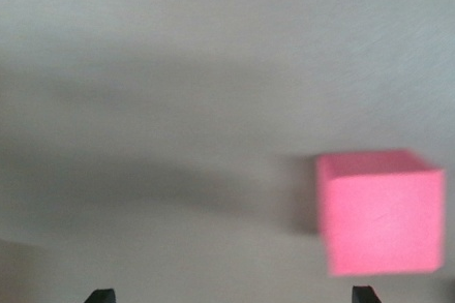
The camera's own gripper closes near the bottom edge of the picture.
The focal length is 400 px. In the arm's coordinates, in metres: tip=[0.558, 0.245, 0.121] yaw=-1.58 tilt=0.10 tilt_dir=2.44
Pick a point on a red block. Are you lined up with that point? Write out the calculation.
Red block: at (381, 210)
Going straight down, the gripper lands at: (255, 199)
Offset right in the image ~ 0.074 m
Offset up in the image ~ 0.013 m (as if seen from straight overhead; perspective puts the point's pixel below the landing spot)
Image right, in the arm's axes = (cos(yaw), sin(yaw)) = (cos(-1.58), sin(-1.58)) = (-0.009, -1.000)
Image up, in the arm's axes = (-sin(yaw), cos(yaw)) = (1.000, -0.009)
Move = offset right * image right + offset up * image up = 0.074 * (-0.009, -1.000) + 0.013 * (1.000, -0.009) = (0.012, -0.074) m
Target = tip + move = (0.558, 0.245) + (0.012, -0.074) = (0.570, 0.171) m
Distance to move = sqrt(0.012**2 + (-0.074)**2) = 0.075 m
Lined up (within 0.02 m)? 0.075 >= 0.02, so no
